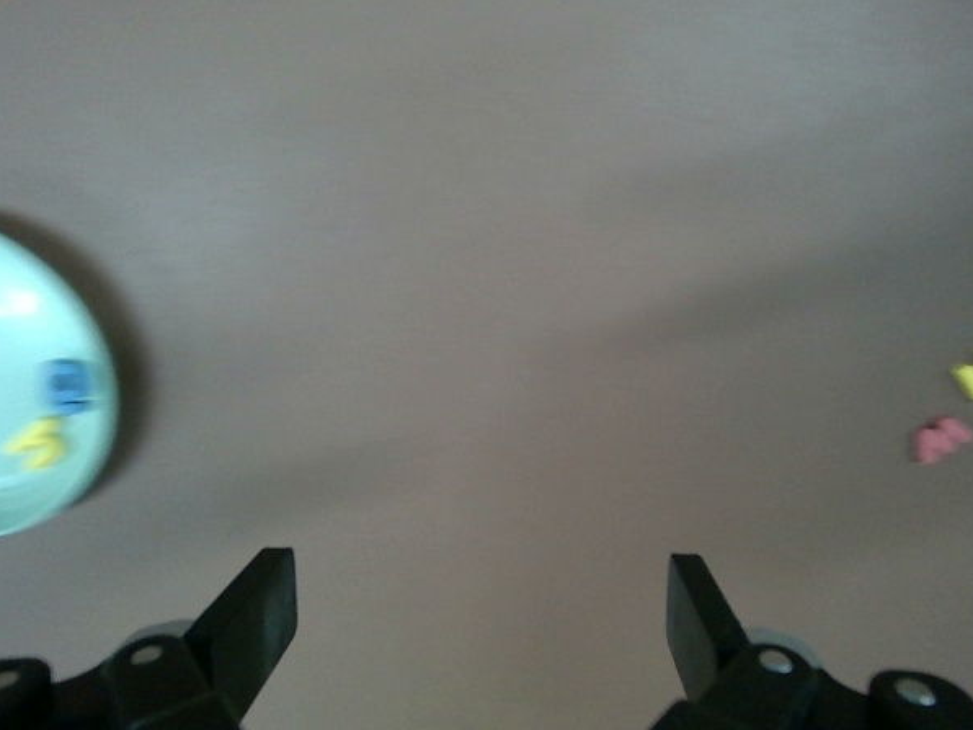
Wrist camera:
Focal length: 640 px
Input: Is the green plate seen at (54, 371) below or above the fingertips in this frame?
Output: Above.
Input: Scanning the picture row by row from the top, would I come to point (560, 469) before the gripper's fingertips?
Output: Yes.
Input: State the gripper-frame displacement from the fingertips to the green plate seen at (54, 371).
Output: 0.27 m to the left, then 0.03 m up, then 0.21 m forward.
